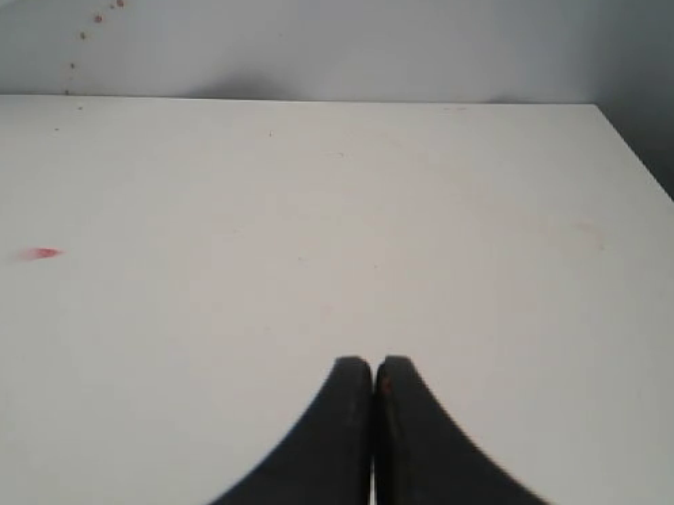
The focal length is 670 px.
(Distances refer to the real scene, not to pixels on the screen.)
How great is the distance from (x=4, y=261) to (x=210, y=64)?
33.1 centimetres

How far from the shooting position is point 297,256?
47.0 centimetres

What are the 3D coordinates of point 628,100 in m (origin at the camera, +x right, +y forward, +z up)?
(0.312, 0.708, 0.162)

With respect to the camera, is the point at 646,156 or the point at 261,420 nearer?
the point at 261,420

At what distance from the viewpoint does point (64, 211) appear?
1.702ft

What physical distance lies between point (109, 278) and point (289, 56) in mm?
352

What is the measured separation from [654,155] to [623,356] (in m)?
0.435

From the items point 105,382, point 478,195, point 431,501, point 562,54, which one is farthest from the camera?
point 562,54

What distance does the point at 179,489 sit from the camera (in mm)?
309

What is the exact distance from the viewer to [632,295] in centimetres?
43.2

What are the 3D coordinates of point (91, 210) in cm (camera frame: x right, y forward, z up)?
(-18.6, 51.9, 3.2)

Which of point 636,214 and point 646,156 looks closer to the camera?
point 636,214

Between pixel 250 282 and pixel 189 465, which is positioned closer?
pixel 189 465

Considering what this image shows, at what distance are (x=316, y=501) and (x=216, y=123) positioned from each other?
62.6cm

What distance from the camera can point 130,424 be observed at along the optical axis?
0.341 m

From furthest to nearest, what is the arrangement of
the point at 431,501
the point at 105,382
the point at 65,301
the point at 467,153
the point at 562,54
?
the point at 562,54, the point at 467,153, the point at 65,301, the point at 105,382, the point at 431,501

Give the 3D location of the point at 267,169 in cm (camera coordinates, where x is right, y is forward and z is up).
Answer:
(-6.0, 58.2, 7.2)

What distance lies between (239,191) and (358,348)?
8.37 inches

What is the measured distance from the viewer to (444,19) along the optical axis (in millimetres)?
676

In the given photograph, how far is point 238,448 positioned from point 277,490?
0.878 feet

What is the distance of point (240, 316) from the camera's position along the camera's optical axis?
41.4 cm

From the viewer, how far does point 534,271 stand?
0.456 meters

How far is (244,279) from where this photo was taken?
1.464ft
